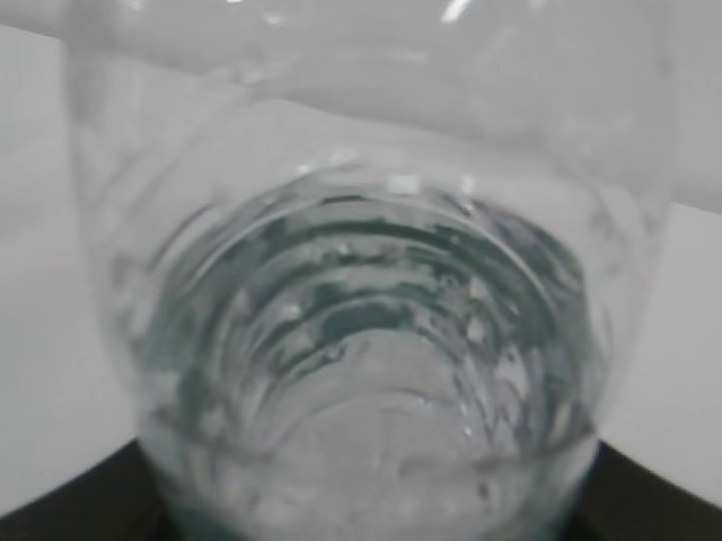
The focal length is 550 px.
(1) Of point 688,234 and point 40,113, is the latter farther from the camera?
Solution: Yep
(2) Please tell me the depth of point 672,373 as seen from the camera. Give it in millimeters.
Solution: 235 mm
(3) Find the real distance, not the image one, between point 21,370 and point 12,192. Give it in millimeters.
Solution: 153 mm
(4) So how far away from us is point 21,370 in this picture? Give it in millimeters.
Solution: 222 mm
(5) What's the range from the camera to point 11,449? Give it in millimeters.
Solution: 193 mm
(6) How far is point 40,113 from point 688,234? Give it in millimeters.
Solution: 449 mm
